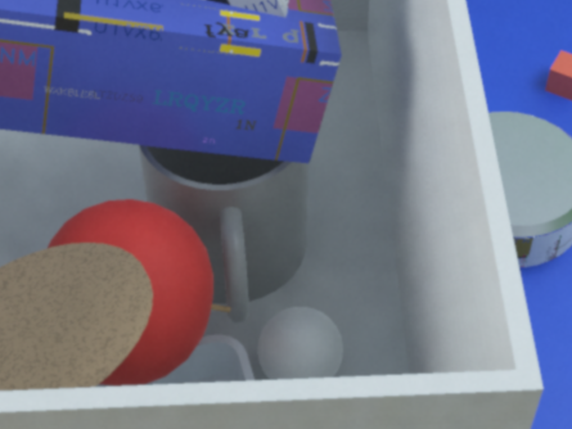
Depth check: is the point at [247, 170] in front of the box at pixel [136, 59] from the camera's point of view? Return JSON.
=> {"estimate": false}
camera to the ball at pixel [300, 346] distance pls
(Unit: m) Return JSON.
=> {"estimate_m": 0.544}
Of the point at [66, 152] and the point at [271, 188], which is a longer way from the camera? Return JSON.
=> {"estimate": "point at [66, 152]"}
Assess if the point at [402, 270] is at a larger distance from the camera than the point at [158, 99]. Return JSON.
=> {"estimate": true}
